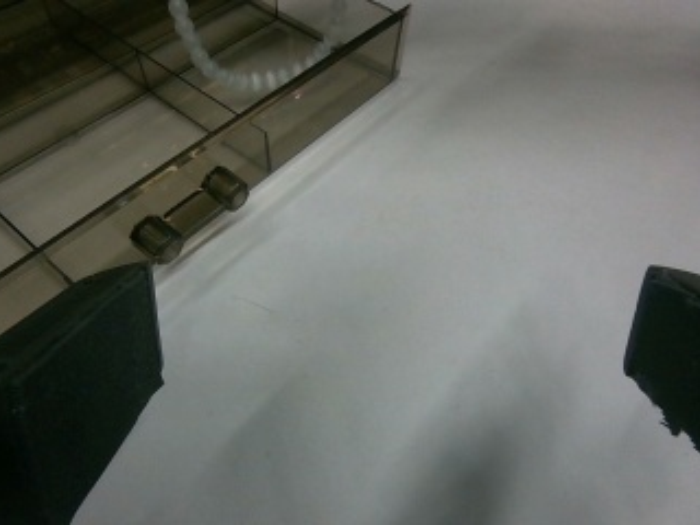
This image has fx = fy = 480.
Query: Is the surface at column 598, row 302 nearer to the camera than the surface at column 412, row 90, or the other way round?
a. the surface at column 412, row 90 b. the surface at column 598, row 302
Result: b
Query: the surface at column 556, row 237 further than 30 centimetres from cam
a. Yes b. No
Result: b
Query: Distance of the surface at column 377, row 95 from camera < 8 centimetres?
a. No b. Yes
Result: a
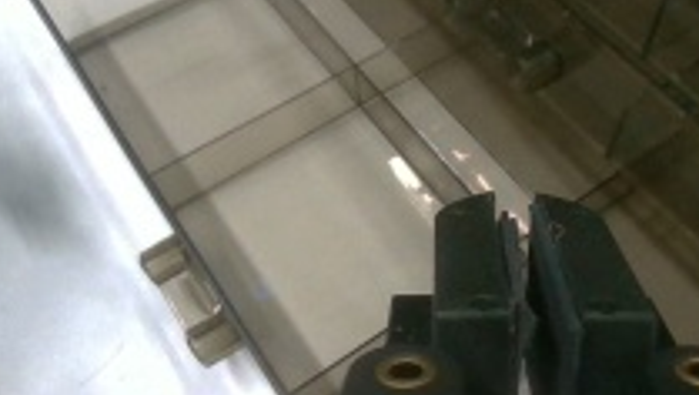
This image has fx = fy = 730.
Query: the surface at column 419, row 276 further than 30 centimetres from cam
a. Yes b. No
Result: b
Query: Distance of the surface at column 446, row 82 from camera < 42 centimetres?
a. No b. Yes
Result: b
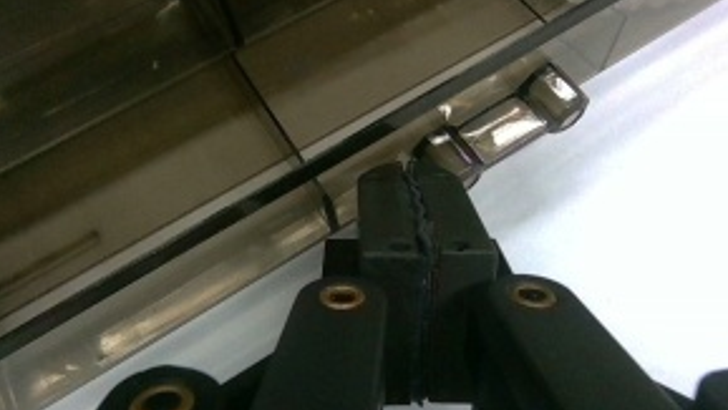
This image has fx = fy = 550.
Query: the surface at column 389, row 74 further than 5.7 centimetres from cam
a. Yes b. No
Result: a
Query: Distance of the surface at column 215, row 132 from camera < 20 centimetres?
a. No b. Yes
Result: b
